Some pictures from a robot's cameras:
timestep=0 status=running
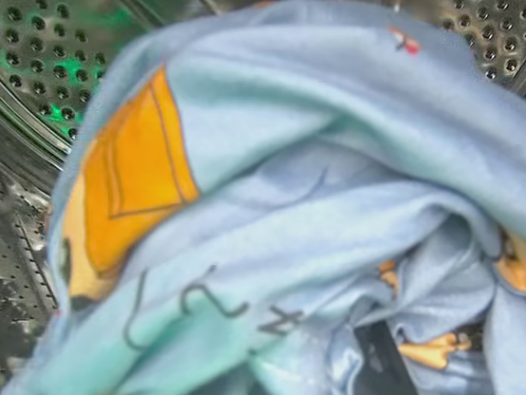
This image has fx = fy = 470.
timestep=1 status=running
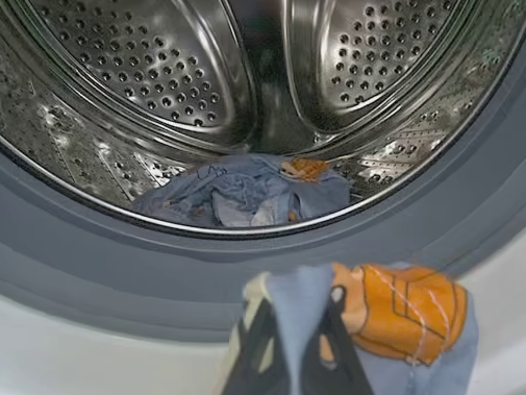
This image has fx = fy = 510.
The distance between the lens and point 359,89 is 0.512 m.
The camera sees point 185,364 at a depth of 0.266 m.
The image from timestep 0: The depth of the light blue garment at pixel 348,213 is 0.071 m.
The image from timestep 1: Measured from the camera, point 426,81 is 0.504 m away.
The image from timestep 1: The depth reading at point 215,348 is 0.262 m.
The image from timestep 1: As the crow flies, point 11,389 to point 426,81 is 0.434 m.
